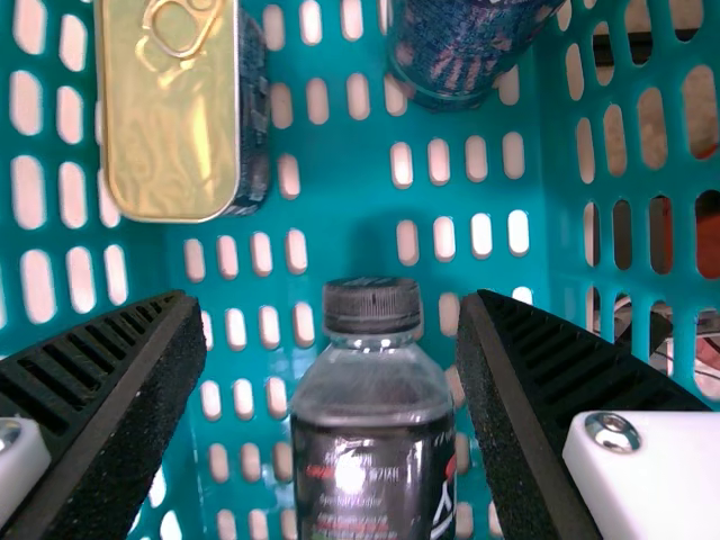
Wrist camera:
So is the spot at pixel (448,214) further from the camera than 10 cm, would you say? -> yes
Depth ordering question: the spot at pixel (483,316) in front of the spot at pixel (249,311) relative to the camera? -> yes
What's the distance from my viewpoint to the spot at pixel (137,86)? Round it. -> 17 cm
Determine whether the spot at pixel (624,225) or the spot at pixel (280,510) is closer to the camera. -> the spot at pixel (624,225)
